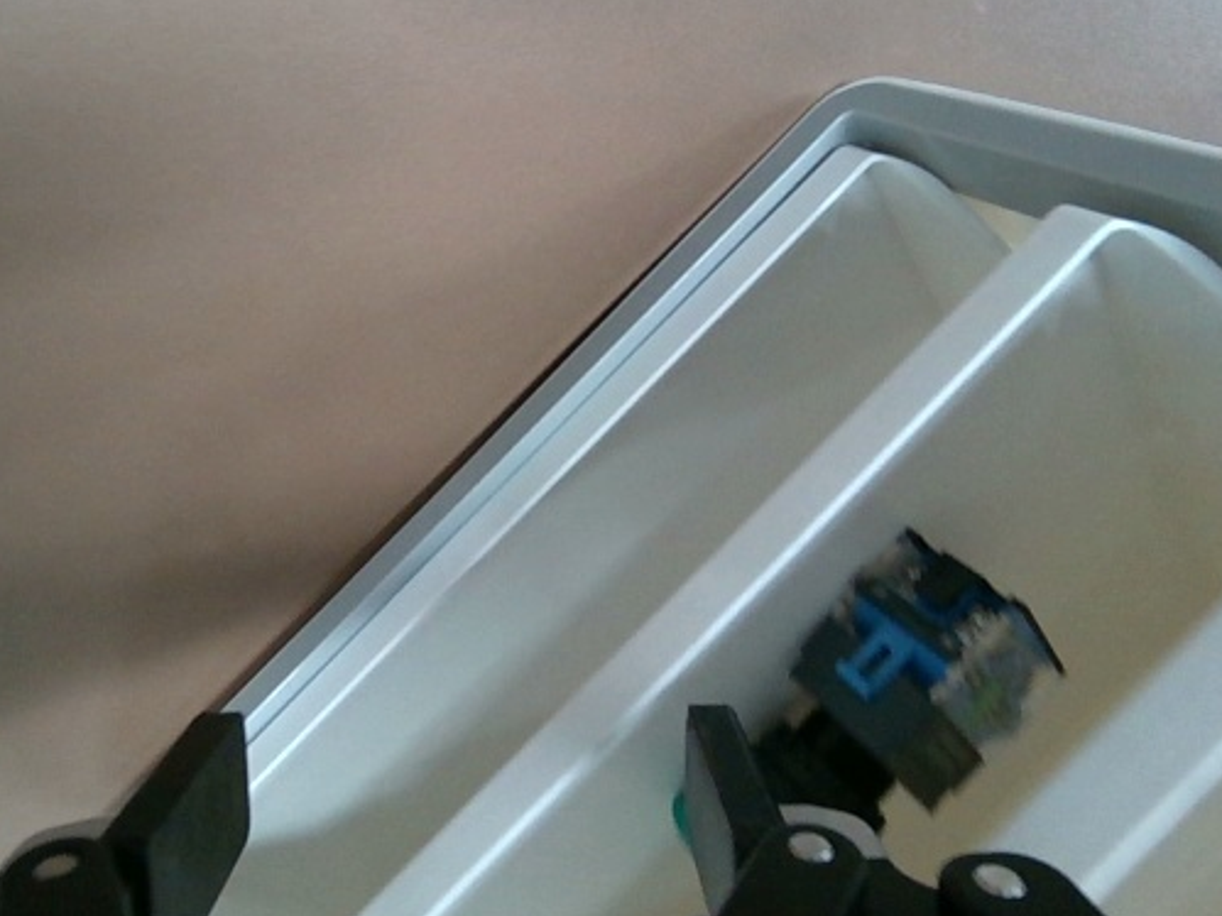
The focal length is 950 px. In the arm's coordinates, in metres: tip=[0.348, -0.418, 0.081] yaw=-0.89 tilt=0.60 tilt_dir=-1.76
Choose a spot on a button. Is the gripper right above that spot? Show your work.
Button: at (909, 667)
Spot straight below the gripper: (340, 476)
Error right in the image ~ 0.079 m
Error up in the image ~ 0.003 m
Image right, in the arm's axes = (cos(yaw), sin(yaw)) = (cos(-0.89), sin(-0.89)) = (0.629, -0.777)
Image up, in the arm's axes = (-sin(yaw), cos(yaw)) = (0.777, 0.629)
Move = error right * image right + error up * image up = 0.079 * (0.629, -0.777) + 0.003 * (0.777, 0.629) = (0.052, -0.059) m
Target = tip + move = (0.348, -0.418) + (0.052, -0.059) = (0.400, -0.477) m
Distance to move = sqrt(0.052**2 + (-0.059)**2) = 0.079 m
Lined up (within 0.02 m)? 0.079 >= 0.02, so no
